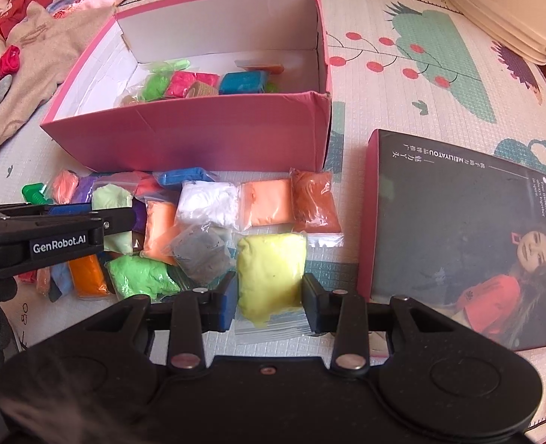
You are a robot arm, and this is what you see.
<question>Depth-wise, which is further back, the point at (157, 253) or the point at (339, 198)?</question>
<answer>point at (339, 198)</answer>
<question>Give me the range from the camera to the point at (112, 128). Use metres. Digits only.</question>
<answer>0.211</answer>
<question>What distance is the point at (350, 303) from the camera at? Use metres. Digits only.</question>
<answer>0.088</answer>
<question>Does the point at (446, 152) or the point at (72, 179) sit farther from the camera?</question>
<answer>point at (72, 179)</answer>
<question>what is distance of the point at (180, 273) to the camera
Use metres. Digits only.</question>
<answer>0.244</answer>
